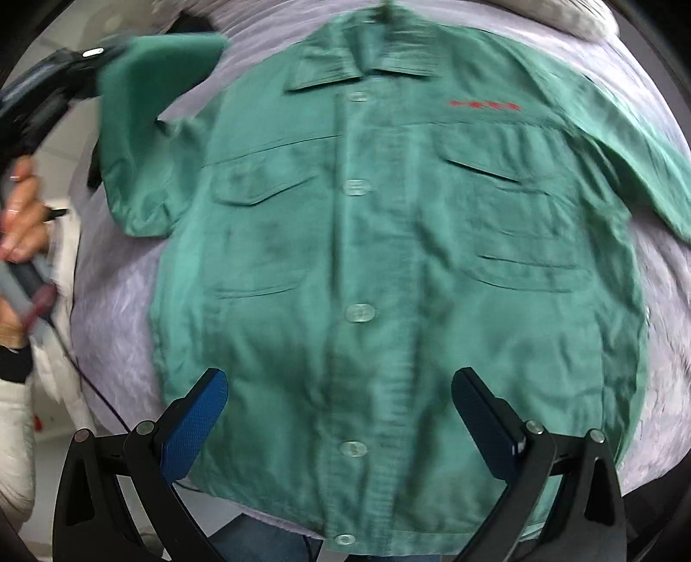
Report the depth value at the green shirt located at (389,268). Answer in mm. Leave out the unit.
192
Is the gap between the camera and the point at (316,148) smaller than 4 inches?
no
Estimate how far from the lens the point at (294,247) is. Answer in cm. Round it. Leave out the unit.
22
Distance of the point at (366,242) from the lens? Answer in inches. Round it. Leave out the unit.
8
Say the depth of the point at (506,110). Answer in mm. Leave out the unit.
175
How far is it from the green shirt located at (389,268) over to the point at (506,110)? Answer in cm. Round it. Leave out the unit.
21
